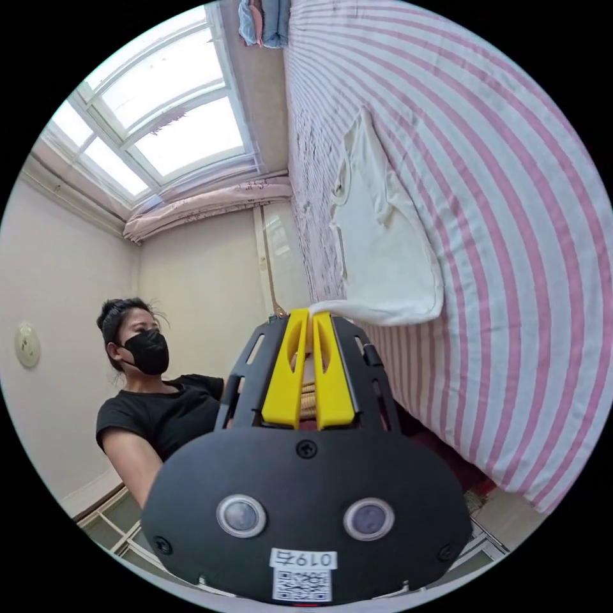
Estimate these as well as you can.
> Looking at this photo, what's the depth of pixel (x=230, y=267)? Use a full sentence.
Relative to the camera, pixel (x=230, y=267) sits at a depth of 2.53 m.
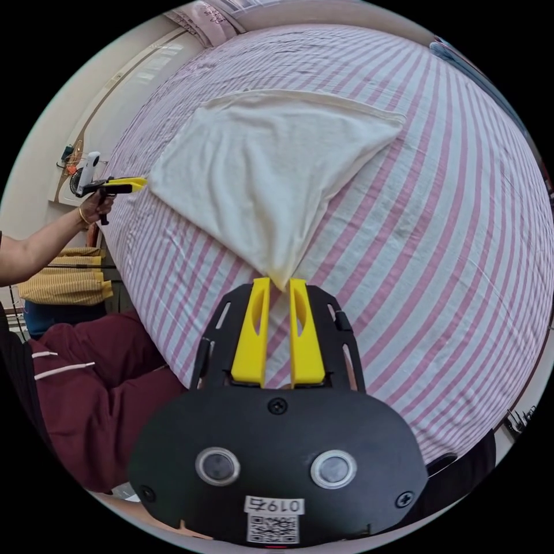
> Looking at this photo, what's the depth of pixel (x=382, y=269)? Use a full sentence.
Relative to the camera, pixel (x=382, y=269) sits at a depth of 0.20 m.
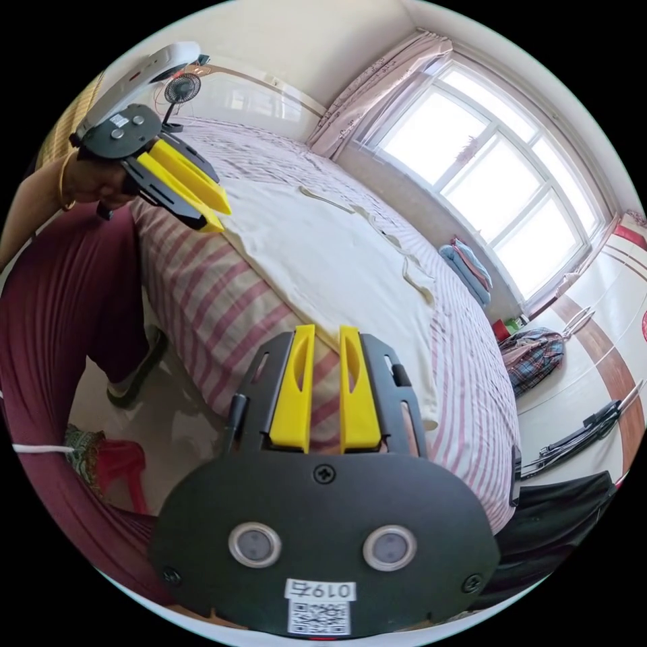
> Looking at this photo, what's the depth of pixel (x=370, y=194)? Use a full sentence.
Relative to the camera, pixel (x=370, y=194) sits at a depth of 1.60 m.
